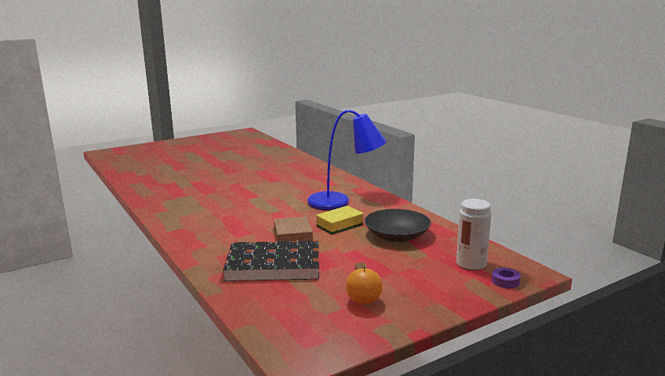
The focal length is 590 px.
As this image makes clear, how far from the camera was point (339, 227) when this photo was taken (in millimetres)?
1486

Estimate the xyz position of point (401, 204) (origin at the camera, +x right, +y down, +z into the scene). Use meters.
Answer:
(0.196, 0.048, 1.669)

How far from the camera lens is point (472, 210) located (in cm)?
124.2

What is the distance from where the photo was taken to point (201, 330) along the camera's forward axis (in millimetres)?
2446

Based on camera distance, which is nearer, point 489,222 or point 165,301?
point 489,222

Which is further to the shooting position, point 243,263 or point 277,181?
point 277,181

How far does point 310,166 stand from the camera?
6.621 ft

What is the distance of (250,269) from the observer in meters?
1.247

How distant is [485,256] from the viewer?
128.3 cm

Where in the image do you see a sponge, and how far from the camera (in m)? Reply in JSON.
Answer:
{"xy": [339, 219], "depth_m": 1.482}

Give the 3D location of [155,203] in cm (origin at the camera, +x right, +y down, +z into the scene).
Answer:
(-51.3, 4.4, 169.7)

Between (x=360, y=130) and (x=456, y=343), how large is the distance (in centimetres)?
117.5

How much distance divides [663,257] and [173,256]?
2030 millimetres

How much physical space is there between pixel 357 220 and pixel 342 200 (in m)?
0.153

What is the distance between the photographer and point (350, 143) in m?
2.587

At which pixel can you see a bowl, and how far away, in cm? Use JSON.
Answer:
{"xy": [397, 224], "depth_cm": 151.6}

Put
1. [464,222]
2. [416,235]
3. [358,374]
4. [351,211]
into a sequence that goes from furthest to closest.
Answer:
[351,211]
[416,235]
[464,222]
[358,374]

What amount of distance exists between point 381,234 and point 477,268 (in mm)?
241

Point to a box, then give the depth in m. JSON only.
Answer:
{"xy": [293, 229], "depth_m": 1.449}

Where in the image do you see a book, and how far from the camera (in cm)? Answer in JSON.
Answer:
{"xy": [272, 261], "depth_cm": 128.2}

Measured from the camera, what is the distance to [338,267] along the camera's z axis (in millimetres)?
1310
